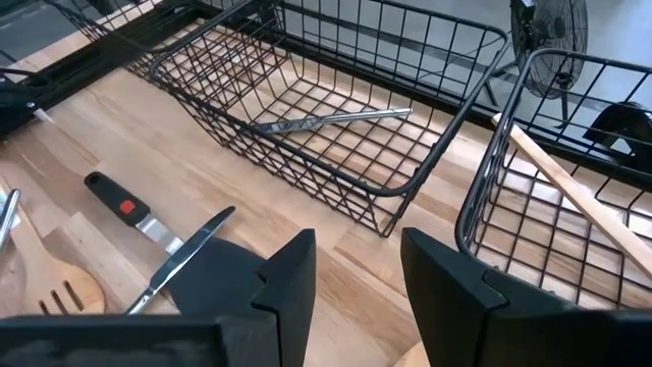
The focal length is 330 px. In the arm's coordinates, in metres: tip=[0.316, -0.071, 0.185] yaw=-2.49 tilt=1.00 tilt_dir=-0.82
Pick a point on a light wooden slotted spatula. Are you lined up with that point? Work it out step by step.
Light wooden slotted spatula: at (62, 289)
Going straight down, the gripper lands at: (384, 350)
Gap right in the image: about -0.299 m
Gap up in the image: about 0.055 m
Image right, in the arm's axes = (cos(yaw), sin(yaw)) = (cos(-2.49), sin(-2.49)) = (-0.795, -0.606)
Image up, in the arm's axes = (-sin(yaw), cos(yaw)) = (0.606, -0.795)
Move = gap right * image right + gap up * image up = -0.299 * (-0.795, -0.606) + 0.055 * (0.606, -0.795) = (0.271, 0.137) m
Target = tip + move = (0.316, -0.071) + (0.271, 0.137) = (0.587, 0.066) m
Distance to move = sqrt(0.271^2 + 0.137^2) = 0.304 m
Lined up (within 0.02 m)? 0.304 >= 0.02, so no
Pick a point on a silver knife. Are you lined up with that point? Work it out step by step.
Silver knife: at (196, 243)
Going straight down, the gripper lands at: (384, 350)
Gap right in the image: about -0.176 m
Gap up in the image: about 0.096 m
Image right, in the arm's axes = (cos(yaw), sin(yaw)) = (cos(-2.49), sin(-2.49)) = (-0.795, -0.606)
Image up, in the arm's axes = (-sin(yaw), cos(yaw)) = (0.606, -0.795)
Move = gap right * image right + gap up * image up = -0.176 * (-0.795, -0.606) + 0.096 * (0.606, -0.795) = (0.198, 0.030) m
Target = tip + move = (0.316, -0.071) + (0.198, 0.030) = (0.514, -0.041) m
Distance to move = sqrt(0.198^2 + 0.030^2) = 0.200 m
Lined up (within 0.02 m)? 0.200 >= 0.02, so no
